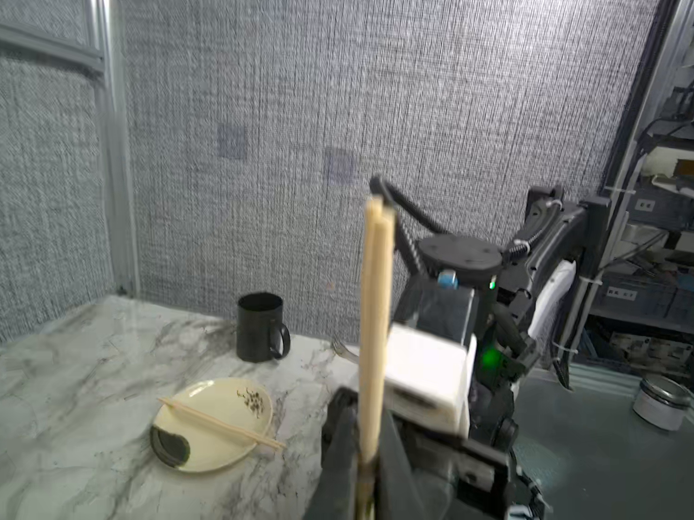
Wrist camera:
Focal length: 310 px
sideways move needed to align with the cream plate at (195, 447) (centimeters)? 20.2 to the left
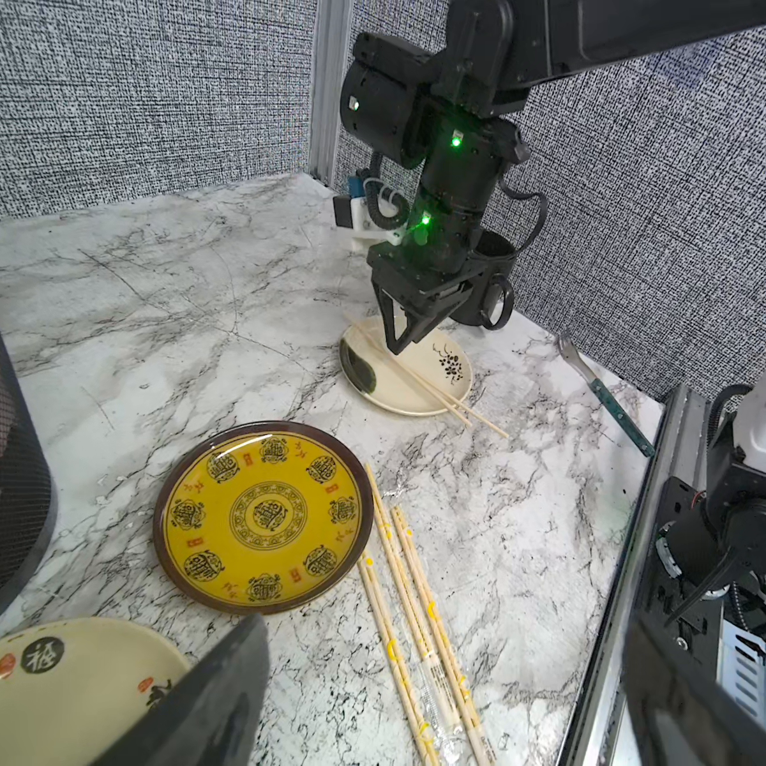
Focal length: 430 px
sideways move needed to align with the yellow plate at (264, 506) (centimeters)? 13.0 to the left
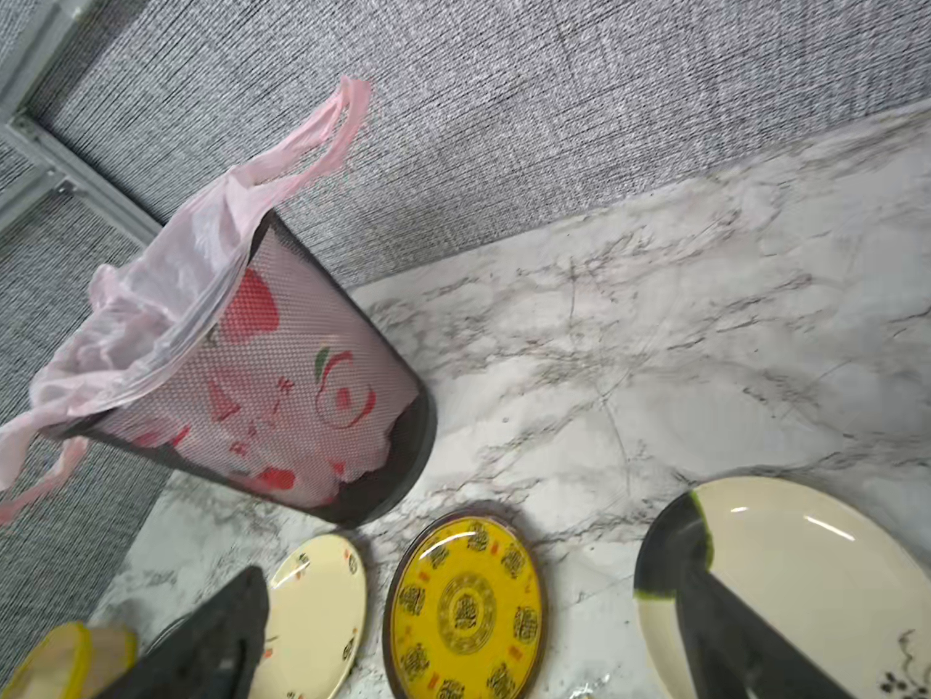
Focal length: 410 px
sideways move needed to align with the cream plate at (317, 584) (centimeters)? 16.7 to the left
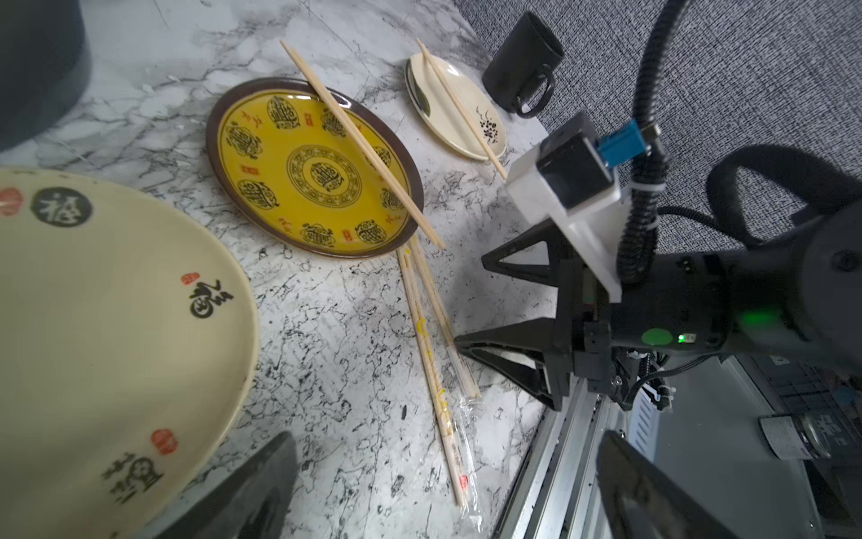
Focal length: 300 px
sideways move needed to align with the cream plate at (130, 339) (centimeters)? 13.7 to the left
